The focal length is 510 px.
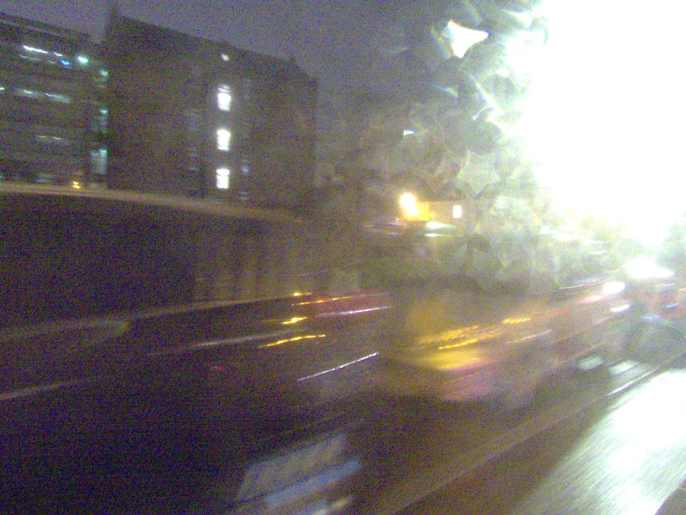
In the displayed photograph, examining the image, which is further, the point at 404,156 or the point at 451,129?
the point at 404,156

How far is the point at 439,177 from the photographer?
1424 centimetres

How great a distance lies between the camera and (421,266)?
19.4 ft

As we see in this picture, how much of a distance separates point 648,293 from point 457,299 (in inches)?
200

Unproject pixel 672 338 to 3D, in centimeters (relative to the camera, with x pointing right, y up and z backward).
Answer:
(497, -117, -841)

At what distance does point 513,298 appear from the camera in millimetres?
4744

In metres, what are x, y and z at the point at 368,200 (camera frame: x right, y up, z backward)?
(0.83, 1.80, -16.87)

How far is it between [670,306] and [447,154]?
258 inches

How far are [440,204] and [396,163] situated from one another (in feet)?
184

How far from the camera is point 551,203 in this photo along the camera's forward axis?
62702 mm

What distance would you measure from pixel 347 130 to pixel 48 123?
3535 centimetres

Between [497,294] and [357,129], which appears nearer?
[497,294]

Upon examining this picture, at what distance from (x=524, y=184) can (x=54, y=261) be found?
65468mm

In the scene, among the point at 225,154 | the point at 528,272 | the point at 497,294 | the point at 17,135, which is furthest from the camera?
the point at 225,154

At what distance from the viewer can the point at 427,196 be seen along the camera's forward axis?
71081 mm

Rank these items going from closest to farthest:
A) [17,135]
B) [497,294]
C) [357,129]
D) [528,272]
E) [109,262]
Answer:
[109,262] → [497,294] → [528,272] → [357,129] → [17,135]

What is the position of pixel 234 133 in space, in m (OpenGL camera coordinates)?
(-10.94, 12.09, -50.36)

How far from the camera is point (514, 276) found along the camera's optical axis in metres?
5.33

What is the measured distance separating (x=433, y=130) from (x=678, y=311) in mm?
8807

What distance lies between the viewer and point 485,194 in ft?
213

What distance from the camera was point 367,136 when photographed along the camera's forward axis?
522 inches

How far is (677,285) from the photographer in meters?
8.45

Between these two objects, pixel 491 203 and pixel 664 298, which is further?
pixel 491 203
